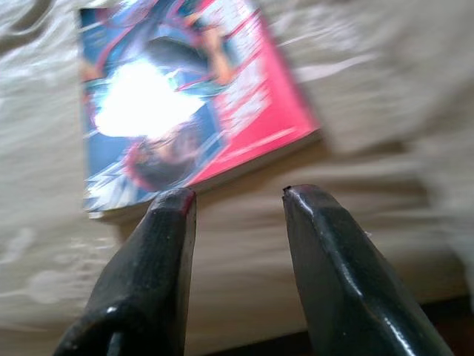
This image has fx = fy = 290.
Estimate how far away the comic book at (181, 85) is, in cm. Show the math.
True size ~ 15.0 cm
Edges: (83, 114), (280, 56)
Size in pixels = sqrt((280 - 83)**2 + (114 - 56)**2) = 205 px
Depth = focal length * true size / size in pixels = 290 * 15.0 / 205 = 21.2 cm
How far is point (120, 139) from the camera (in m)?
0.205
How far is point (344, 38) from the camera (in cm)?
18.4
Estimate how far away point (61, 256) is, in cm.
19.7
